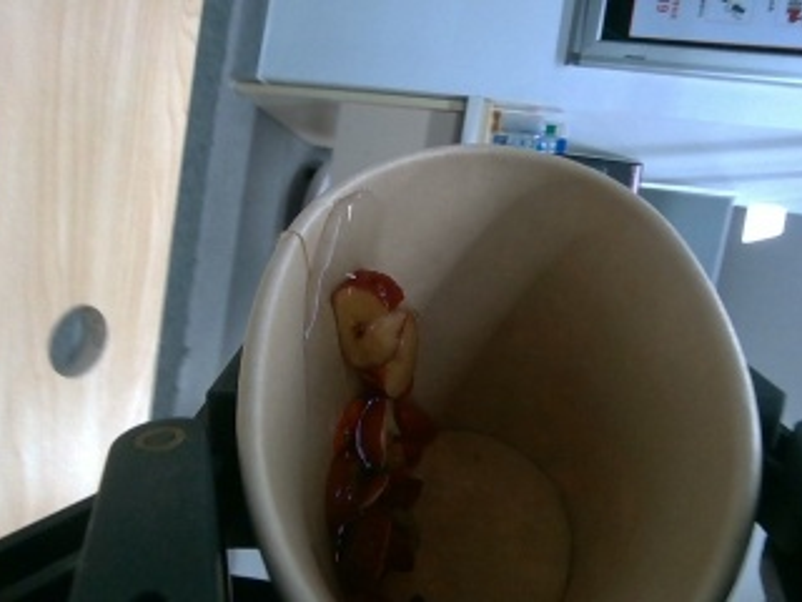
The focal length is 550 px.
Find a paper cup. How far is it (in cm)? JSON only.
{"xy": [585, 390], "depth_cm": 12.4}
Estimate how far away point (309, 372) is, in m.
0.092
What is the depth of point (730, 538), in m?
0.067
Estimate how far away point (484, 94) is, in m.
1.417
